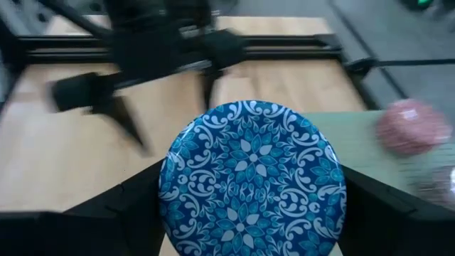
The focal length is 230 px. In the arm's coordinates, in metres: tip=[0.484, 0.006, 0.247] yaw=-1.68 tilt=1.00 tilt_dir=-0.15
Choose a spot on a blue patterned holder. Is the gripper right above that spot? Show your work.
Blue patterned holder: pixel (252, 178)
Spot straight below the gripper: (248, 165)
Gap right in the picture ~ -0.004 m
Gap up in the picture ~ -0.019 m
Picture right, in the arm's axes = (cos(yaw), sin(yaw)) = (cos(-1.68), sin(-1.68)) = (-0.109, -0.994)
Picture up, in the arm's axes = (-sin(yaw), cos(yaw)) = (0.994, -0.109)
Move = gap right * picture right + gap up * picture up = -0.004 * (-0.109, -0.994) + (-0.019) * (0.994, -0.109) = (-0.018, 0.006) m
Goal = tip + move = (0.484, 0.006) + (-0.018, 0.006) = (0.466, 0.012) m
Length of the move = sqrt((-0.018)**2 + 0.006**2) = 0.019 m
Lined up (within 0.02 m)? 0.019 < 0.02, so yes
